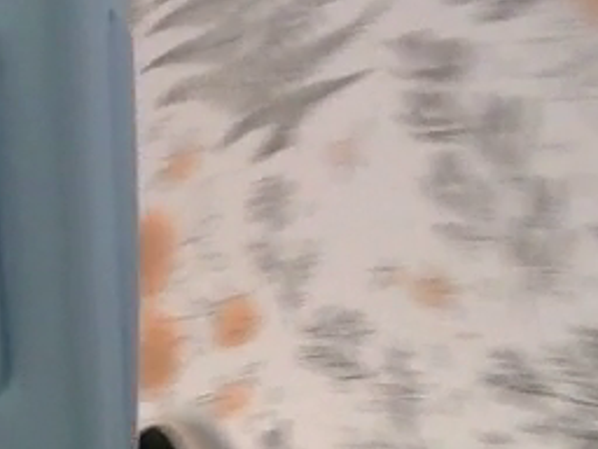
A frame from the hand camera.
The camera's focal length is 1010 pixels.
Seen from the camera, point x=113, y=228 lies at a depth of 47 mm.
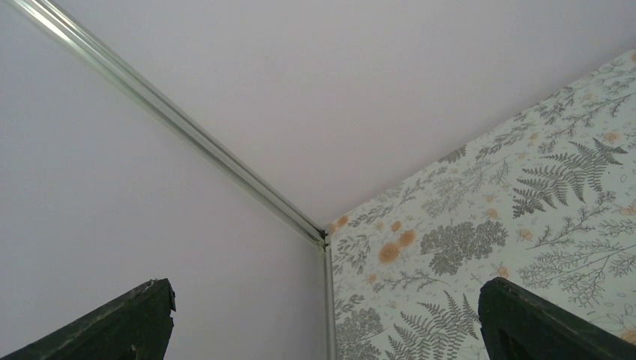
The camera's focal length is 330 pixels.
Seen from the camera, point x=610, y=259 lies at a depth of 355 mm.
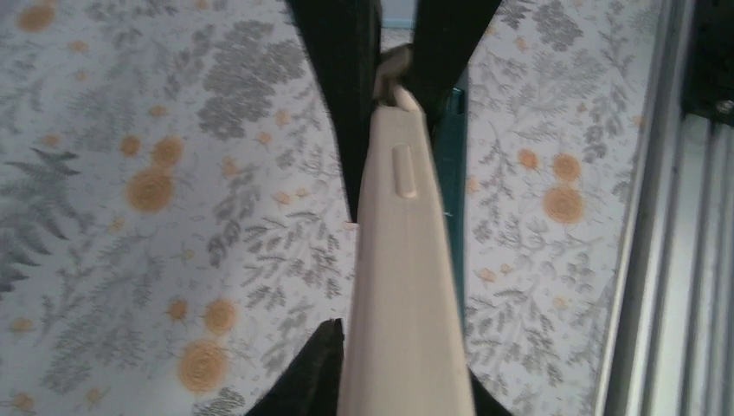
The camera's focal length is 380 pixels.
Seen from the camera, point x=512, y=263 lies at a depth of 345 mm.
